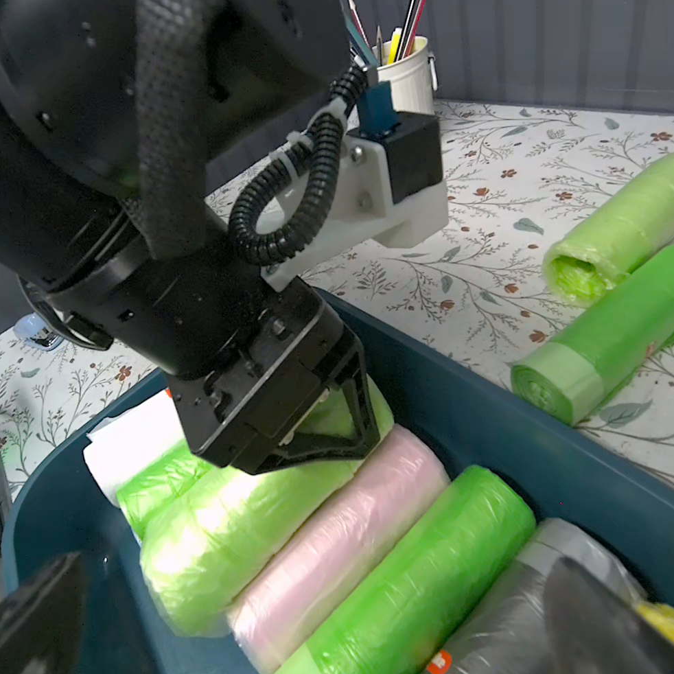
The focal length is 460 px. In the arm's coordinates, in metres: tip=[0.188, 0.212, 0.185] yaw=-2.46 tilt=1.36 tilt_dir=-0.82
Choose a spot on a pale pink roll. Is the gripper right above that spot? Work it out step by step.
Pale pink roll: pixel (342, 544)
Going straight down, the gripper lands: below the picture
Error right in the picture ≈ -0.024 m
Error up in the picture ≈ 0.071 m
Picture right, in the arm's axes = (cos(yaw), sin(yaw)) = (cos(-2.46), sin(-2.46)) = (-0.777, -0.630)
Picture up, in the arm's axes = (-sin(yaw), cos(yaw)) = (0.630, -0.777)
Move = error right · picture right + error up · picture up = -0.024 · (-0.777, -0.630) + 0.071 · (0.630, -0.777) = (0.063, -0.040) m
Target = tip + move = (0.188, 0.212) + (0.063, -0.040) = (0.251, 0.172) m
Distance to move = √(0.063² + (-0.040)²) = 0.075 m
Lined up (within 0.02 m)? 0.075 ≥ 0.02, so no
